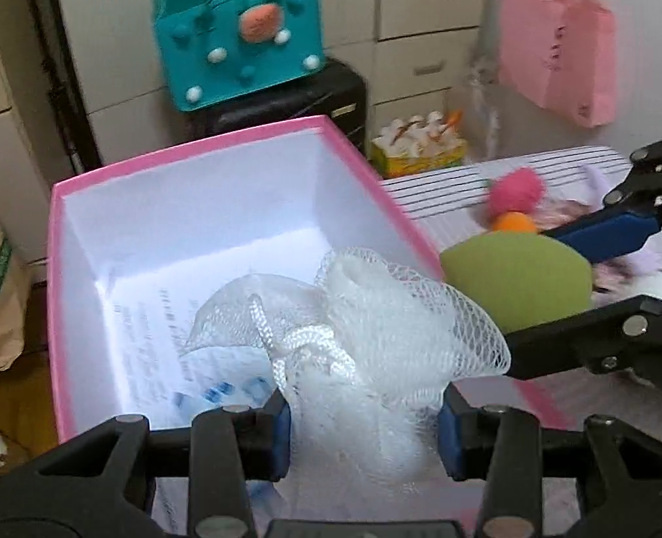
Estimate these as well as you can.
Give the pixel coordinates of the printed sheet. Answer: <153, 314>
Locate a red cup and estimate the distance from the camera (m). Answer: Not visible.
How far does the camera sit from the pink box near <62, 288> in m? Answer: 0.26
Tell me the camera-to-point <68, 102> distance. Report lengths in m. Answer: 1.03
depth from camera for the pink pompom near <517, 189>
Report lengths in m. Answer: 0.39
